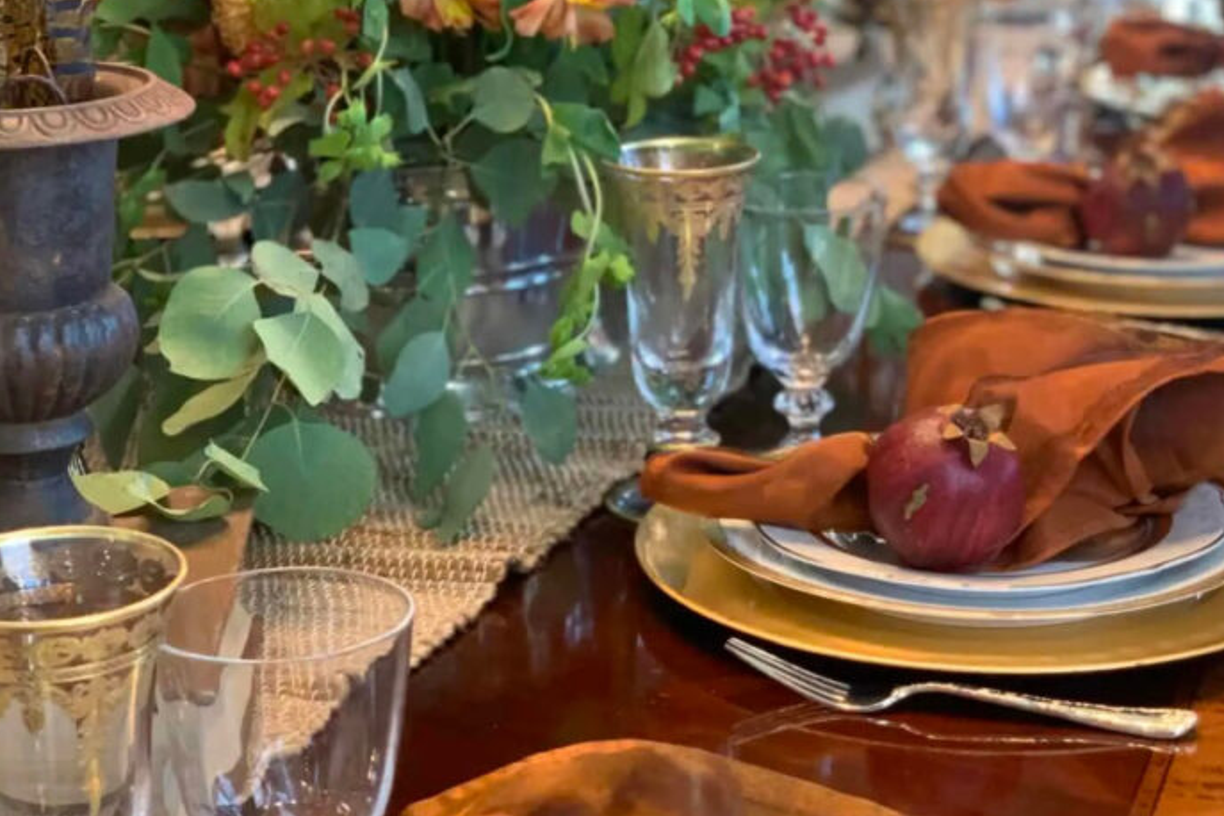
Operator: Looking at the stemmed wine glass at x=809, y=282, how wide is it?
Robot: ~0.07 metres
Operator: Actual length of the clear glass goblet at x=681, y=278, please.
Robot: ~0.20 metres
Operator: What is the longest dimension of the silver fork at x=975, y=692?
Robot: ~0.21 metres
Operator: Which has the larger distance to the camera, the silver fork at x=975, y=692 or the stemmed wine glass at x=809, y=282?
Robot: The stemmed wine glass
